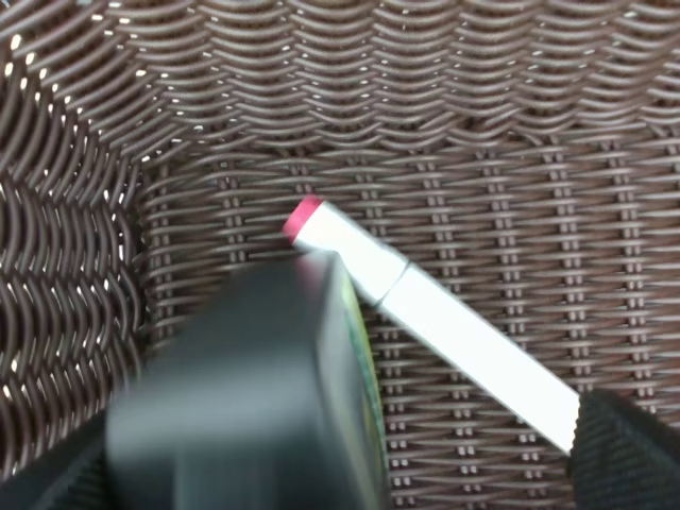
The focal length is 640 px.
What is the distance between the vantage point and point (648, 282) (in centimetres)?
21.9

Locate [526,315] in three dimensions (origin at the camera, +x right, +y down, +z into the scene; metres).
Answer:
(0.060, 0.019, 0.216)

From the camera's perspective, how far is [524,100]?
0.20 m

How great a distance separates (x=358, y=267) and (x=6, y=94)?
10.5 centimetres

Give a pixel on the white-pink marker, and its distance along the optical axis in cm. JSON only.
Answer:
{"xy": [426, 315], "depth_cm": 19.9}

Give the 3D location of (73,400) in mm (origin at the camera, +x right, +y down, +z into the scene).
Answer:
(-71, 37, 170)

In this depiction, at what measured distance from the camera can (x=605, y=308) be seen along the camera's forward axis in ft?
0.71

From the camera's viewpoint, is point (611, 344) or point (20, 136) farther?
point (611, 344)

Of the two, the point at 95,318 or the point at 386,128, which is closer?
the point at 95,318

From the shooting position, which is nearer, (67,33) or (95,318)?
(67,33)

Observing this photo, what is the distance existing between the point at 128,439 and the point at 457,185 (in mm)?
153

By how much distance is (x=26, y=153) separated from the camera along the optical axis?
15.4 centimetres

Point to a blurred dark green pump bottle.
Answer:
[255,393]

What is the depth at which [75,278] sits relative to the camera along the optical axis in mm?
177

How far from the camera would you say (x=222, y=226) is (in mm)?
209

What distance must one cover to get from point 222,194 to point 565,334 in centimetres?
12.2

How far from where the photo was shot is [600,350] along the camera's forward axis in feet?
0.71

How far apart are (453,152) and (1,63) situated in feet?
0.44

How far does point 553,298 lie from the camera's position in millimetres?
217
